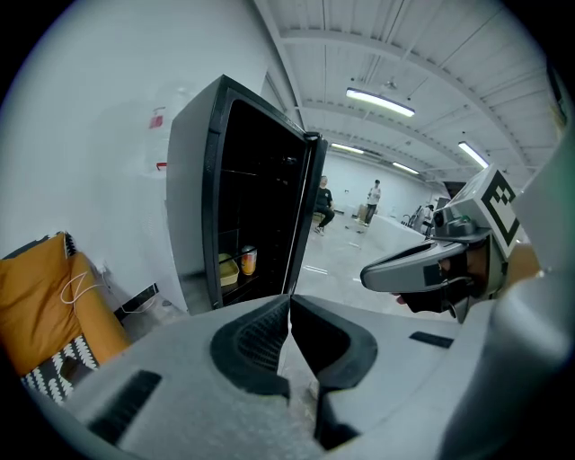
Measured from the camera, the spot at (290,109) is eight feet away.
A string stretched from the spot at (395,195) to the spot at (290,109) would measure fifteen feet.
From where the picture was taken, the spot at (338,266) is about six feet away.
The z-distance from the camera to the spot at (174,279) is two feet.
Looking through the camera, the spot at (362,239) is about ten feet away.
As for the spot at (393,225) and the spot at (222,286), the farther away is the spot at (393,225).
From the spot at (174,279) to the spot at (393,225) it is eleven feet.
The direct distance between the spot at (362,239) and the spot at (338,266) works out to six feet.
